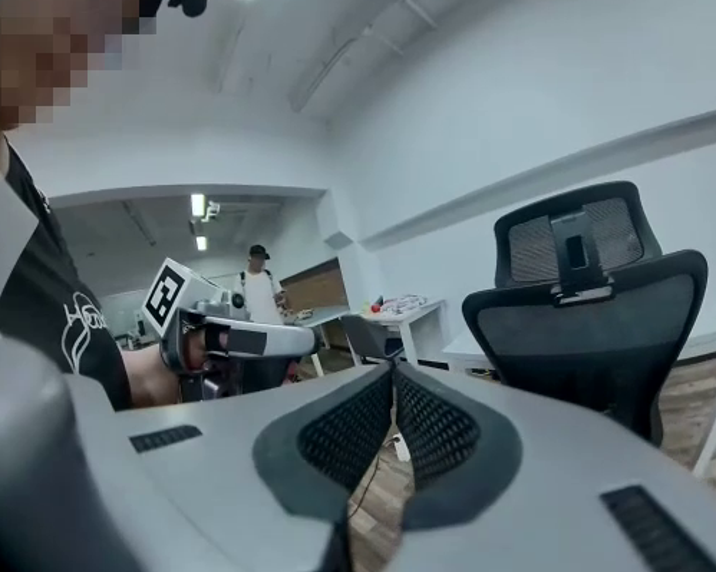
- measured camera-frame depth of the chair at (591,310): 247 millimetres
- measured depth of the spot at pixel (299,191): 2177 millimetres
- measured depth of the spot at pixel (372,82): 1596 millimetres
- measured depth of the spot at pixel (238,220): 4890 millimetres
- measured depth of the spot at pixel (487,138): 1042 millimetres
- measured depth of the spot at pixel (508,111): 870 millimetres
